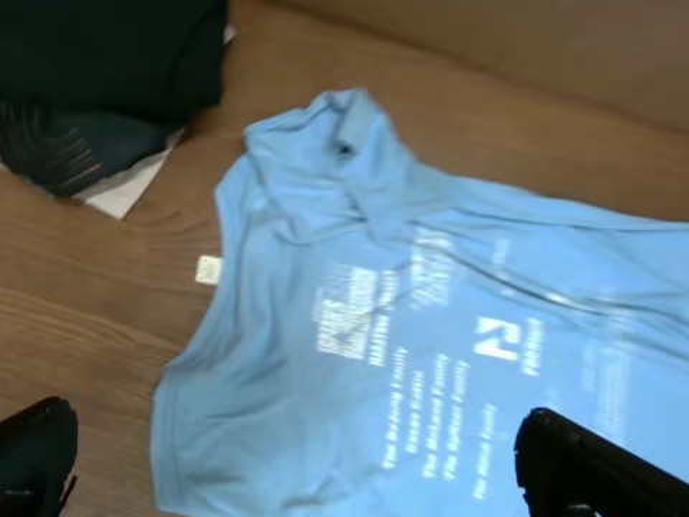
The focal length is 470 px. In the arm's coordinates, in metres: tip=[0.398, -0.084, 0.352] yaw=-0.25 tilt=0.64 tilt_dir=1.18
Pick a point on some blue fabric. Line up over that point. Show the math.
Blue fabric: pixel (439, 302)
Spot straight below the gripper: (258, 361)
Error right in the picture ≈ 0.179 m
Error up in the picture ≈ 0.058 m
Picture right, in the arm's axes = (cos(yaw), sin(yaw)) = (cos(-0.25), sin(-0.25)) = (0.969, -0.247)
Picture up, in the arm's axes = (-sin(yaw), cos(yaw)) = (0.247, 0.969)
Move = error right · picture right + error up · picture up = 0.179 · (0.969, -0.247) + 0.058 · (0.247, 0.969) = (0.188, 0.012) m
New position = tip + move = (0.398, -0.084) + (0.188, 0.012) = (0.586, -0.072) m
Length of the move = √(0.188² + 0.012²) = 0.188 m
Lined up to begin with (within 0.02 m)? 0.188 ≥ 0.02, so no
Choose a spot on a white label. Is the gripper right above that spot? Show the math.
White label: pixel (210, 263)
Spot straight below the gripper: (258, 361)
Error right in the picture ≈ -0.049 m
Error up in the picture ≈ 0.094 m
Picture right, in the arm's axes = (cos(yaw), sin(yaw)) = (cos(-0.25), sin(-0.25)) = (0.969, -0.247)
Picture up, in the arm's axes = (-sin(yaw), cos(yaw)) = (0.247, 0.969)
Move = error right · picture right + error up · picture up = -0.049 · (0.969, -0.247) + 0.094 · (0.247, 0.969) = (-0.024, 0.103) m
New position = tip + move = (0.398, -0.084) + (-0.024, 0.103) = (0.374, 0.019) m
Length of the move = √((-0.024)² + 0.103²) = 0.106 m
Lined up (within 0.02 m)? 0.106 ≥ 0.02, so no
